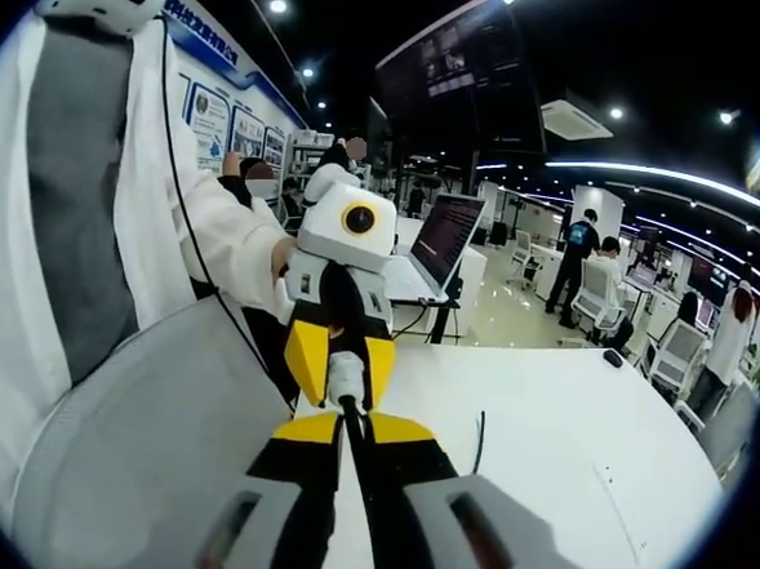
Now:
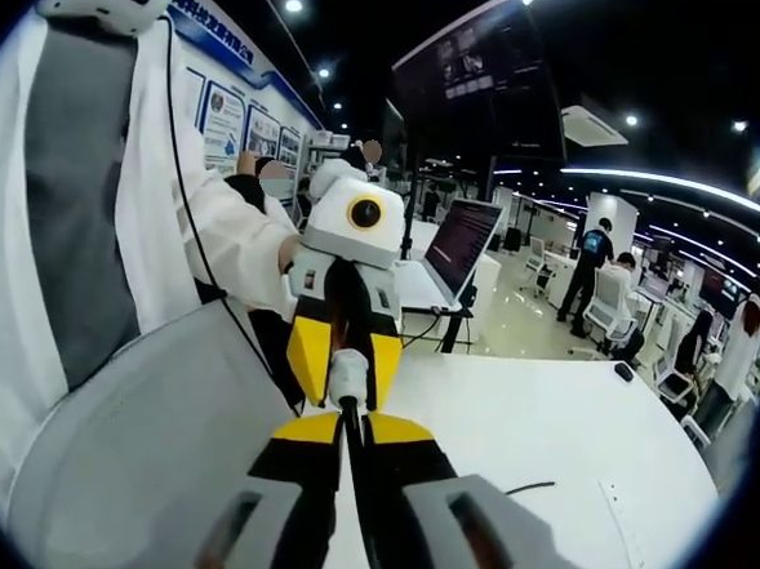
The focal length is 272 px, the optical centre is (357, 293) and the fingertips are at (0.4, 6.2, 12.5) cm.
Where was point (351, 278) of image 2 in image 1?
[344, 281]
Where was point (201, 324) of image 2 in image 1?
[197, 320]
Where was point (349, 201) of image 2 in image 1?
[343, 208]
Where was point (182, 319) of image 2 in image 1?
[178, 314]
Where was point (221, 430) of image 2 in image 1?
[219, 424]
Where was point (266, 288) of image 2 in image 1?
[258, 288]
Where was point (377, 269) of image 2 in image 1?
[370, 273]
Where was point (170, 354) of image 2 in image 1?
[169, 349]
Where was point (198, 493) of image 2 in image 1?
[198, 488]
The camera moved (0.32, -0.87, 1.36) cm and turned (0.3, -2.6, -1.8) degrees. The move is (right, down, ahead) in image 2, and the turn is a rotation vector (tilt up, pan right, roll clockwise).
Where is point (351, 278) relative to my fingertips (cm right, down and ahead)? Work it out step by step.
Same point in image 1: (344, 281)
Lens distortion: too large to triangulate
Estimated depth ≈ 22.3 cm
Right of the camera = (x − centre x) × depth / focal length = (351 − 357) × 22.3 / 272 = -0.5 cm
Down from the camera = (y − centre y) × depth / focal length = (278 − 293) × 22.3 / 272 = -1.2 cm
From the fingertips = (right, down, depth) − fingertips = (-0.5, -1.2, 22.3) − (0.4, 6.2, 12.5) = (-0.9, -7.4, 9.8) cm
Is that point where the fingertips would close? no
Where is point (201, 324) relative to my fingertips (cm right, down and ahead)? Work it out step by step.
Same point in image 1: (197, 320)
Lens distortion: too large to triangulate
Estimated depth ≈ 27.6 cm
Right of the camera ≈ -17.9 cm
Down from the camera ≈ 3.6 cm
From the fingertips = (right, down, depth) − fingertips = (-17.9, 3.6, 27.6) − (0.4, 6.2, 12.5) = (-18.3, -2.6, 15.1) cm
Is that point where the fingertips would close? no
